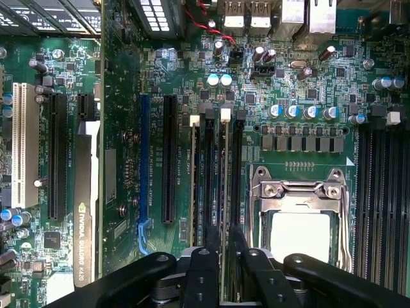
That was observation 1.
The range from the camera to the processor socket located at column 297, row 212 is 18 cm.
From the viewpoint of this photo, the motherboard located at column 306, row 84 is 19 cm away.
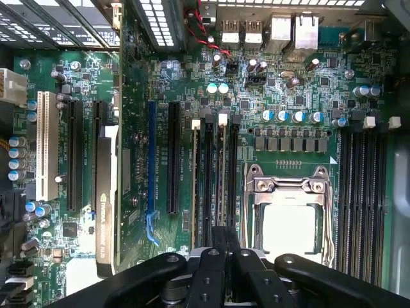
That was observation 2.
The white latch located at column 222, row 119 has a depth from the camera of 19 cm.
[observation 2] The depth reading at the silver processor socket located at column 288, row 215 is 21 cm.
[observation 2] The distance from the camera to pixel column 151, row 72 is 21 cm.
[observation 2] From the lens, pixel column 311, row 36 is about 18 cm away.
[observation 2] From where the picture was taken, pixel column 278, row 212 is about 21 cm away.
